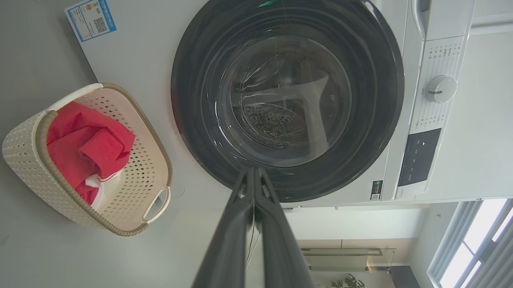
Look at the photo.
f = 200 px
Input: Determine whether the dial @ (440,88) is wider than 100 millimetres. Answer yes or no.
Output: no
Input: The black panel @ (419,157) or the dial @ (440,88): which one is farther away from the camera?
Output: the black panel
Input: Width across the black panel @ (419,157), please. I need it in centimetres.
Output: 6.4 centimetres
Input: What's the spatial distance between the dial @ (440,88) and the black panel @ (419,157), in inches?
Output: 5.9 inches
